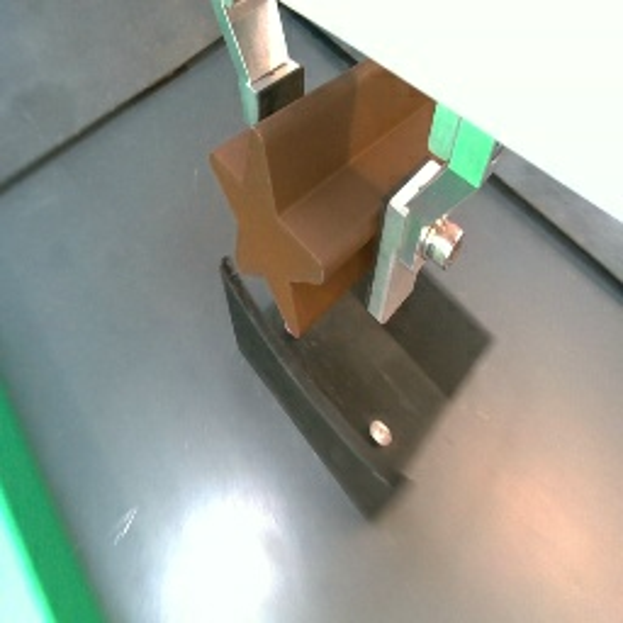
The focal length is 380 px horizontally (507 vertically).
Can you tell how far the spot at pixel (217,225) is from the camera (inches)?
approx. 11.7 inches
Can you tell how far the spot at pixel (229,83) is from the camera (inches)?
approx. 14.1 inches
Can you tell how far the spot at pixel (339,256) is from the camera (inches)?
approx. 4.5 inches
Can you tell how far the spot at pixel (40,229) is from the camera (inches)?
approx. 11.5 inches
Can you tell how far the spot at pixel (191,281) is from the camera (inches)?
approx. 10.9 inches
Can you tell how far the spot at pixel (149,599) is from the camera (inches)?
approx. 8.0 inches
